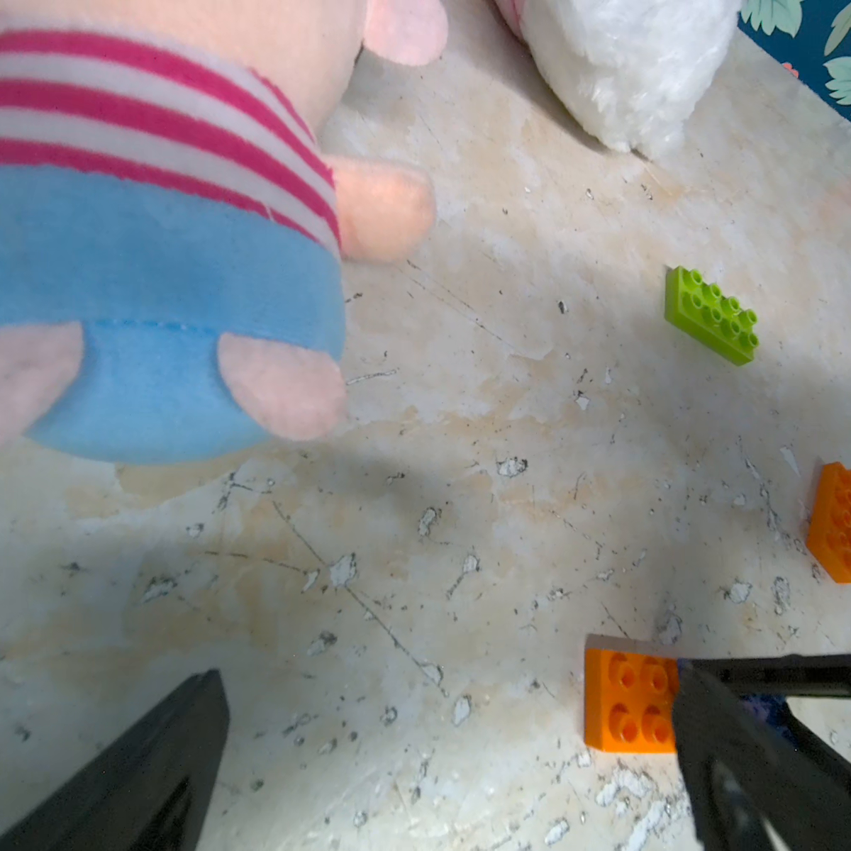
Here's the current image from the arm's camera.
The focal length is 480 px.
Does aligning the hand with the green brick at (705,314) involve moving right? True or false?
True
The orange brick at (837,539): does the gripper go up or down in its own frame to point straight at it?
Down.
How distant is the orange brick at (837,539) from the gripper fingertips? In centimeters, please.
27.7 centimetres.
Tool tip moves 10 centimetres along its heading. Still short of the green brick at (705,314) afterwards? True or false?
True
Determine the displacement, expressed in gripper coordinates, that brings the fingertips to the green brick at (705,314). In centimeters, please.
Right 14.2 centimetres, up 2.0 centimetres, forward 20.7 centimetres.
